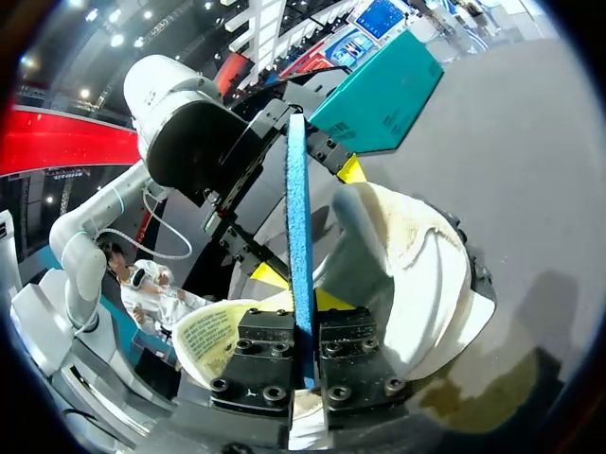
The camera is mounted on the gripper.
**Question:** Would you say the point at column 313, row 49 sits under 10 m away from the camera?
a) Yes b) No
**Answer:** a

**Question:** Which lies at the greater depth: the point at column 199, row 64 or the point at column 329, row 45?
a) the point at column 199, row 64 b) the point at column 329, row 45
**Answer:** b

**Question:** Given the point at column 453, row 158 and the point at column 253, row 155, return the one closer to the camera.
a) the point at column 453, row 158 b) the point at column 253, row 155
**Answer:** b

**Question:** For this image, determine the depth of the point at column 354, row 323.
a) 0.08 m b) 0.14 m c) 0.04 m d) 0.26 m
**Answer:** a

**Question:** Not the pixel distance, the real one: how far is the point at column 199, row 64 from the point at column 313, row 49?
a) 4.00 m b) 6.44 m c) 10.35 m
**Answer:** a

**Question:** How far from the camera would you say the point at column 326, row 300 is?
a) 0.10 m b) 0.58 m c) 0.18 m d) 0.32 m
**Answer:** a

**Question:** Say how far the point at column 329, row 45 is from the point at column 354, row 323.
a) 8.10 m b) 5.44 m
**Answer:** a

